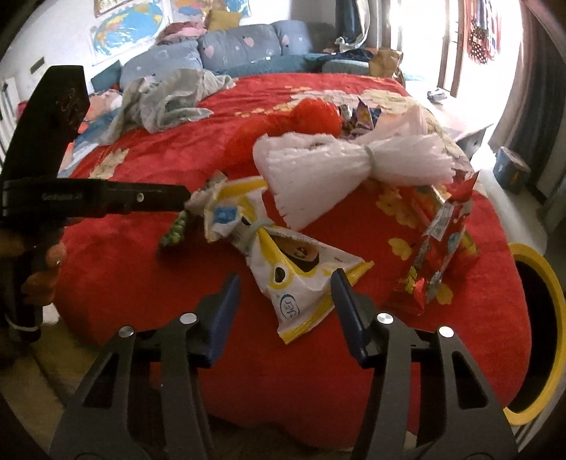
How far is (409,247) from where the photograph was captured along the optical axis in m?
0.143

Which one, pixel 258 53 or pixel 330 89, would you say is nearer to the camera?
pixel 330 89

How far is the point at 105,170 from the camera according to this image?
30.1 cm

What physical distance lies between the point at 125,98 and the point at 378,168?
1.844ft

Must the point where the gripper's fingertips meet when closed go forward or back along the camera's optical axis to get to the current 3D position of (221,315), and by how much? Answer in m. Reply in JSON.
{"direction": "back", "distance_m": 0.049}

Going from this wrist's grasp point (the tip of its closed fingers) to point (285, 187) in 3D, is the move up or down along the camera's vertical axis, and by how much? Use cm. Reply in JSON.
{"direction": "up", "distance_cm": 5.9}

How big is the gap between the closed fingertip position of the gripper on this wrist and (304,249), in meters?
0.026

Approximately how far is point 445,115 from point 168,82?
3.665 ft

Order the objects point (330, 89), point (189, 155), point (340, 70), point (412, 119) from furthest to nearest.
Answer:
point (340, 70) → point (330, 89) → point (189, 155) → point (412, 119)

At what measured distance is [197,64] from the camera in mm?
1771

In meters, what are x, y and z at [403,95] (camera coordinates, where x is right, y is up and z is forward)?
(0.287, 0.311, 0.393)

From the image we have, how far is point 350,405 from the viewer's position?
81 millimetres

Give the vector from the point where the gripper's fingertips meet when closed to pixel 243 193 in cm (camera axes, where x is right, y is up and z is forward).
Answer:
(-2.7, 5.8, 1.5)

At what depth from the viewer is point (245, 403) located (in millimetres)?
87

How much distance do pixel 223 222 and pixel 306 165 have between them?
0.065m

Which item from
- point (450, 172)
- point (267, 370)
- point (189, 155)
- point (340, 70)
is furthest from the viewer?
point (340, 70)

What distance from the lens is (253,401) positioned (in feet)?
0.289

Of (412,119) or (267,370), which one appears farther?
(412,119)

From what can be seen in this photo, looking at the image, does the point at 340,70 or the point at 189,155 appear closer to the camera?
the point at 189,155

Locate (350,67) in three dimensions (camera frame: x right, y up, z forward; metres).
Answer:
(0.574, 1.346, 1.431)

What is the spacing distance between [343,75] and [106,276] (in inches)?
27.93

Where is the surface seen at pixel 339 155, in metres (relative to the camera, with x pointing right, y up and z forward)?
(0.037, 0.045, 0.131)

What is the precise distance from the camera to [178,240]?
0.130 metres

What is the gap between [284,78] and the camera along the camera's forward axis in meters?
0.523

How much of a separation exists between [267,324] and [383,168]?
0.421 feet

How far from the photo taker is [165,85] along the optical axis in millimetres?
369

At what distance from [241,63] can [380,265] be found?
2641mm
